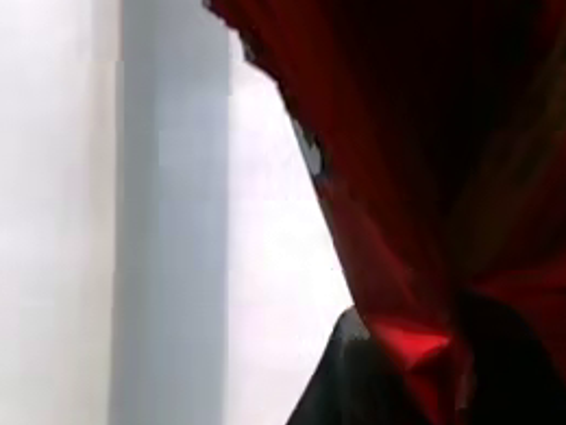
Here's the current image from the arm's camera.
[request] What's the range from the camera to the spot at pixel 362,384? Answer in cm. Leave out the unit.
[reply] 7.2
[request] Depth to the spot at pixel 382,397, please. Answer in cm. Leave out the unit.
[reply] 7.1
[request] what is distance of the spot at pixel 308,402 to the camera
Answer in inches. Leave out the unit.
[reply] 2.9
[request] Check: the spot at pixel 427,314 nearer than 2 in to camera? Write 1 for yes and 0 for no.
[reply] 0
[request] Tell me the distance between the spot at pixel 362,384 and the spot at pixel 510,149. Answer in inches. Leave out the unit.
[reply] 1.2
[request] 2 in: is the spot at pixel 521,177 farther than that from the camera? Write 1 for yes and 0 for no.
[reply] 1
